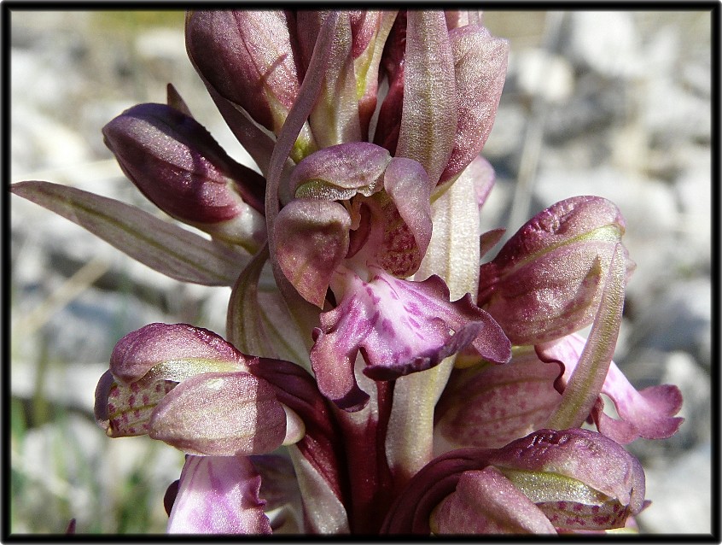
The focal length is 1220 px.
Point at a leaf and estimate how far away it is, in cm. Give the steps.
Location: (140, 234)
Endpoints: (12, 184), (237, 275)
Size in the image = sqrt((237 - 12)^2 + (275 - 184)^2) = 243 px
Actual size ≈ 2.4 cm
Depth = focal length * actual size / size in the image = 1220 * 2.4 / 243 = 12.0 cm
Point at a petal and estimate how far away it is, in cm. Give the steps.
Location: (396, 331)
Endpoints: (314, 344), (490, 319)
Size in the image = sqrt((490 - 314)^2 + (344 - 319)^2) = 178 px
Actual size ≈ 1.5 cm
Depth = focal length * actual size / size in the image = 1220 * 1.5 / 178 = 10.3 cm
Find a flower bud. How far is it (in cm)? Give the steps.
Location: (190, 394)
Endpoints: (107, 372), (303, 428)
Size in the image = sqrt((303 - 107)^2 + (428 - 372)^2) = 204 px
Actual size ≈ 1.8 cm
Depth = focal length * actual size / size in the image = 1220 * 1.8 / 204 = 10.8 cm
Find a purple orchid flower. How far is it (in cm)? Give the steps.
Location: (365, 292)
Endpoints: (186, 20), (570, 528)
Size in the image = sqrt((570 - 186)^2 + (528 - 20)^2) = 637 px
Actual size ≈ 5.9 cm
Depth = focal length * actual size / size in the image = 1220 * 5.9 / 637 = 11.3 cm
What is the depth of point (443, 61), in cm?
10.5
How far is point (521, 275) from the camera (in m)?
0.118
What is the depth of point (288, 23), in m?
0.115
